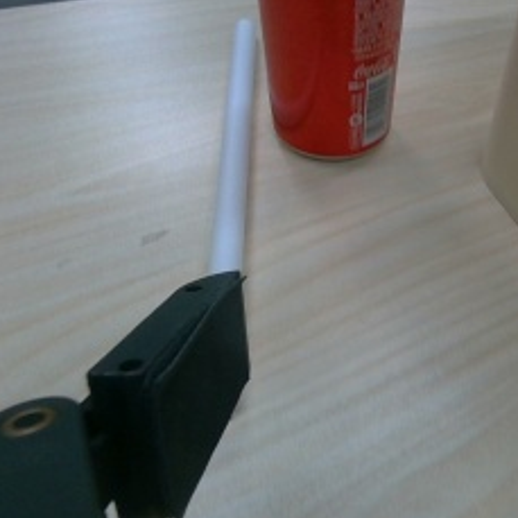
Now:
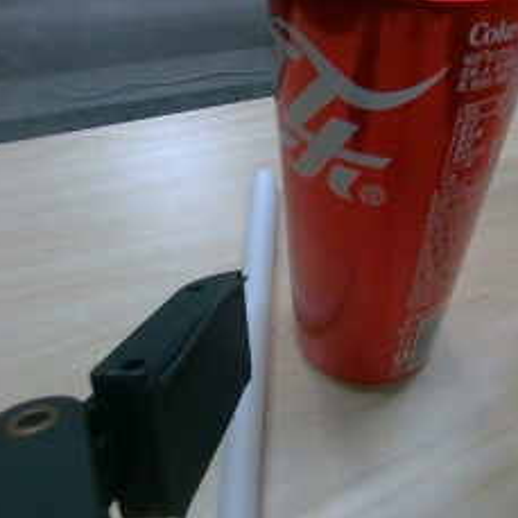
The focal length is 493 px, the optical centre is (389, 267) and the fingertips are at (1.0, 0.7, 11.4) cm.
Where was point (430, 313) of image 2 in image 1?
[376, 71]
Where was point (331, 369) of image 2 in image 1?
[301, 148]
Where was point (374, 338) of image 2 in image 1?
[333, 111]
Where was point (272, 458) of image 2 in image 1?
[255, 205]
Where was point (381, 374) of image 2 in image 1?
[341, 146]
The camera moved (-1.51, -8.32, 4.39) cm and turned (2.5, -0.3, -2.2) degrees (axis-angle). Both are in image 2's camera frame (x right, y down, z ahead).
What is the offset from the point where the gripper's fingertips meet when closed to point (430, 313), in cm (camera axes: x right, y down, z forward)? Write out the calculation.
Match in image 1: (376, 71)
Lens distortion: small
With the camera's turn undone = (376, 71) rotated by (-2.5, 0.3, 2.2) degrees = (386, 95)
Disparity in y = 95 − 313 = -218 px
Pixels from centre = 95 − 267 = -172 px
Depth = (focal length × move down − pixels from centre × move ahead) / disparity = (493 × (-8.32) − (-172) × 4.39) / (-218) = (-4101.76 − (-755.08)) / (-218) = -3346.68 / (-218) = 15.4 cm
Right of the camera = (x − centre x) × depth / focal length = (430 − 389) × 15.4 / 493 = 1.3 cm
Down from the camera = (y − centre y) × depth / focal length = (313 − 267) × 15.4 / 493 = 1.4 cm
Offset = (right, down, depth) − fingertips = (1.3, 1.4, 15.4) − (1.0, 0.7, 11.4) = (0.3, 0.7, 4.0) cm
If I closed now, would that point be between the fingertips? no
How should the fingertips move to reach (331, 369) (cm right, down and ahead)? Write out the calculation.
Match in image 1: (301, 148)
Lens distortion: small
With the camera's turn undone = (301, 148) rotated by (-2.5, 0.3, 2.2) degrees = (309, 167)
Disparity in y = 167 − 369 = -202 px
Pixels from centre = 167 − 267 = -100 px
Depth = (focal length × move down − pixels from centre × move ahead) / disparity = (493 × (-8.32) − (-100) × 4.39) / (-202) = (-4101.76 − (-439)) / (-202) = -3662.76 / (-202) = 18.1 cm
Right of the camera = (x − centre x) × depth / focal length = (331 − 389) × 18.1 / 493 = -2.1 cm
Down from the camera = (y − centre y) × depth / focal length = (369 − 267) × 18.1 / 493 = 3.7 cm
Offset = (right, down, depth) − fingertips = (-2.1, 3.7, 18.1) − (1.0, 0.7, 11.4) = (-3.1, 3.0, 6.7) cm
If I closed now, would that point be between the fingertips? no
